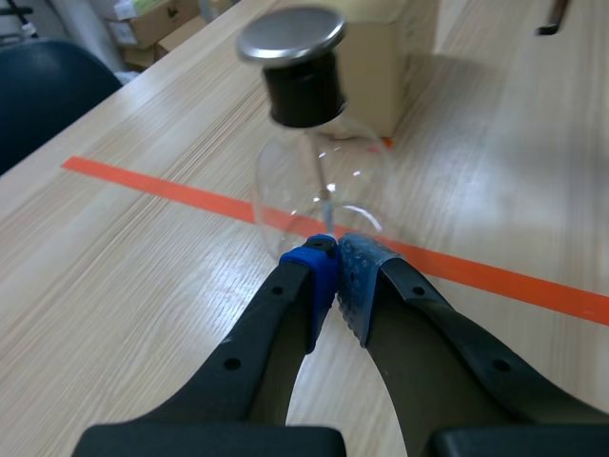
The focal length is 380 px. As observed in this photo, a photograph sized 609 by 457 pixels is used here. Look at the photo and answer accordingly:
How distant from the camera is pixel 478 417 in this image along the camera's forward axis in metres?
0.064

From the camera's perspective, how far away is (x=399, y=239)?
0.269m

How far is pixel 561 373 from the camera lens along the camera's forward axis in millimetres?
196

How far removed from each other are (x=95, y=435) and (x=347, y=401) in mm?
180

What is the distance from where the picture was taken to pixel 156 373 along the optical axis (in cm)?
23.3

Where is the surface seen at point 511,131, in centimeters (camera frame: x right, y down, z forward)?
(17.9, -9.1, 32.5)

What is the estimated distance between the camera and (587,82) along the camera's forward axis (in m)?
0.353

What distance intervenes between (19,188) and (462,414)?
470mm

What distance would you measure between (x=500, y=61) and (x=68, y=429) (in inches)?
19.65

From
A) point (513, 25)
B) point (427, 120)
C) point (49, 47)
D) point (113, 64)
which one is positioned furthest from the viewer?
point (113, 64)

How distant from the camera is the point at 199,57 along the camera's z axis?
53.4cm

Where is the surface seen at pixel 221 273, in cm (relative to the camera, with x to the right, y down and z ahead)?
(-6.3, 2.8, 27.6)

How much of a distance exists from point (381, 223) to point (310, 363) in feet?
0.385

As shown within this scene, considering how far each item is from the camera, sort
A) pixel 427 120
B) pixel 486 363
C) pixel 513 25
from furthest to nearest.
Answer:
pixel 513 25
pixel 427 120
pixel 486 363

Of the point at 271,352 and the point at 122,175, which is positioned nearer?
the point at 271,352

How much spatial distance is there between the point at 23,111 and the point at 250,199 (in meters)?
0.359

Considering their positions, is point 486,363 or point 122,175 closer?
point 486,363

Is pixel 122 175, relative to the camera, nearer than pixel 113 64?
Yes

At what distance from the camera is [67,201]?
36.1 cm

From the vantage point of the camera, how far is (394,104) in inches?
12.76

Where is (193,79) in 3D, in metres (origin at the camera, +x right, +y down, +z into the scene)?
(-0.150, -0.207, 0.490)

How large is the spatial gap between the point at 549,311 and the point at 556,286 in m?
0.020

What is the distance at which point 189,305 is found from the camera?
0.262 m
